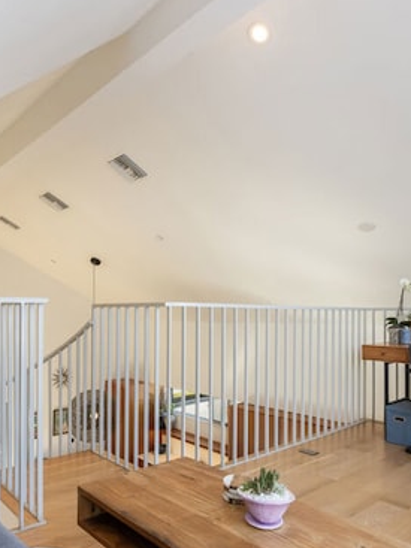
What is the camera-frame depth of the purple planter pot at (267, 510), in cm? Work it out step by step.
Edge pixels: (240, 498), (294, 498)
True size parallel to the image plane ≈ 15.4 cm
Size in pixels = 294 - 240 = 54 px
Focal length ≈ 440 px
Distance = focal length × true size / size in pixels = 440 × 15.4 / 54 = 125.5 cm
